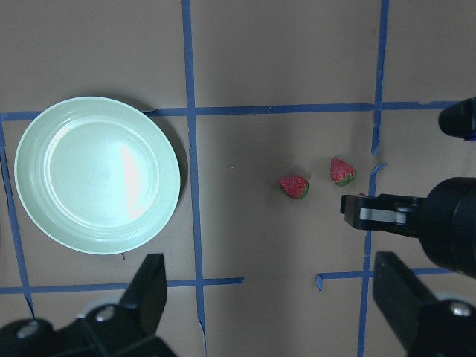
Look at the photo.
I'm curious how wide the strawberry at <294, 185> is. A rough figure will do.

Approximately 3 centimetres.

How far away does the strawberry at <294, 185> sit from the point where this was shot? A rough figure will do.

Approximately 44 centimetres.

